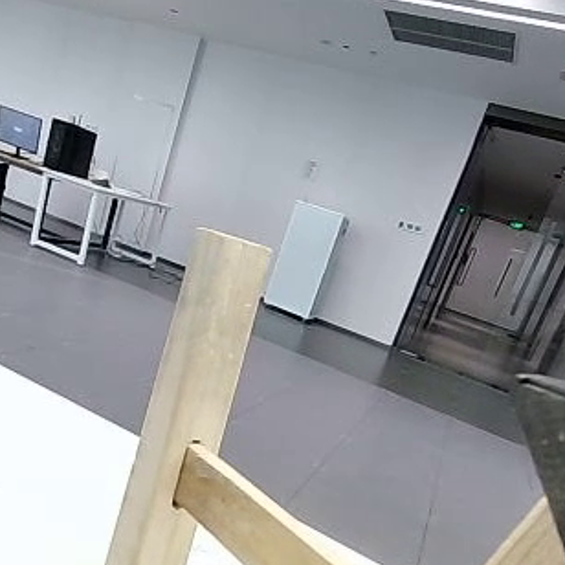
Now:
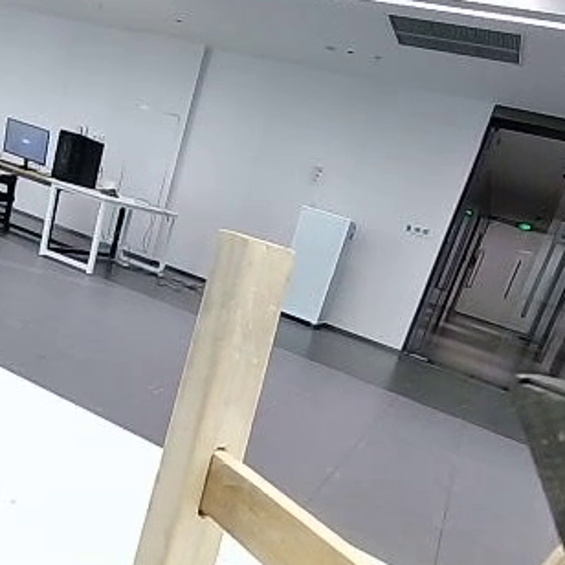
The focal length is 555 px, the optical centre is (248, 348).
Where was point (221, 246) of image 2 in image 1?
[198, 244]
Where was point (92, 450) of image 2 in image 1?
[76, 441]
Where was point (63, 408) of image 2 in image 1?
[48, 399]
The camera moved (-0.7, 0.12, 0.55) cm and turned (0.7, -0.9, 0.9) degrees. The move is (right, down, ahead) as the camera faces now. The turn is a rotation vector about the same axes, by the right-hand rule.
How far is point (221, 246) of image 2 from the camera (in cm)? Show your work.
Match in image 1: (198, 244)
Lens distortion: small
Without the rotation = (198, 244) rotated by (-0.7, 0.9, -0.9) degrees = (205, 252)
Disparity in x = 205 - 221 = -16 px
Pixels from centre = 205 - 248 = -43 px
Depth = (focal length * move right - pixels from centre * move ahead) / disparity = (555 * (-0.7) - (-43) * 0.55) / (-16) = (-388.5 - (-23.65)) / (-16) = -364.85 / (-16) = 22.8 cm
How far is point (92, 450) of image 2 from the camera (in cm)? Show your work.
Match in image 1: (76, 441)
Lens distortion: small
Without the rotation = (76, 441) rotated by (-0.7, 0.9, -0.9) degrees = (87, 450)
Disparity in x = 87 - 92 = -5 px, too small to triangulate
Depth: about 50.2 cm
